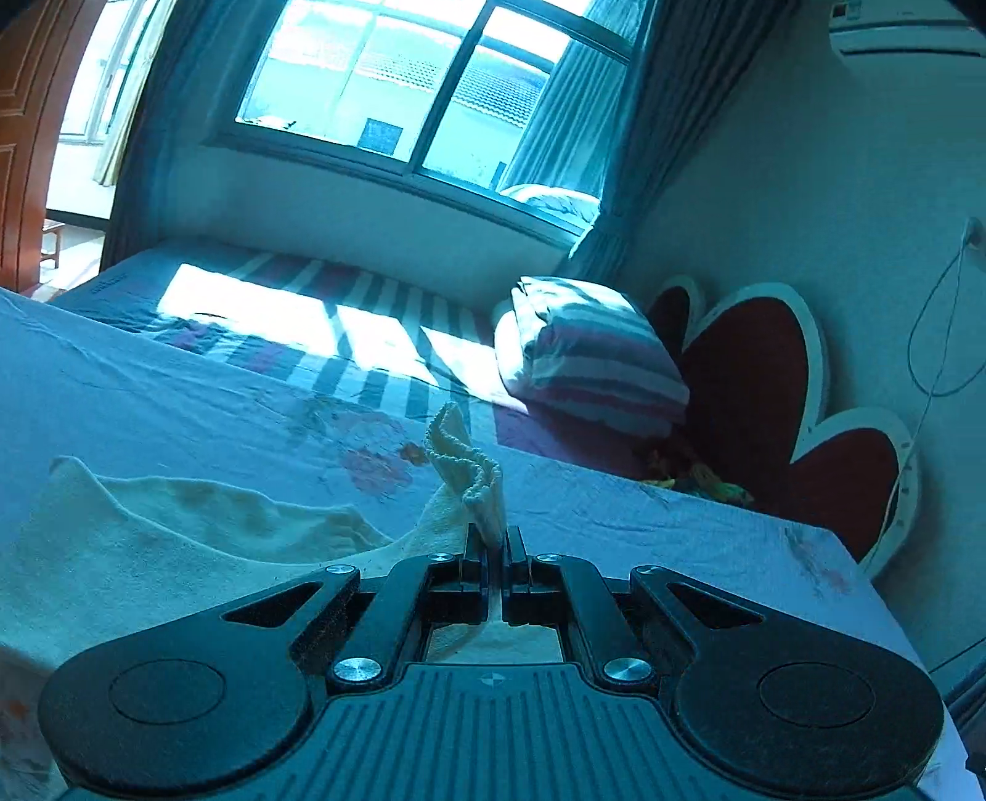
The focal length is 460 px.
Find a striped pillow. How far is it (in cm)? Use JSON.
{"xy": [597, 363], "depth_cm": 117.7}
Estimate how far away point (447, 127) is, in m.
1.588
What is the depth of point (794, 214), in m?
1.211
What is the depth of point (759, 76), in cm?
130.3
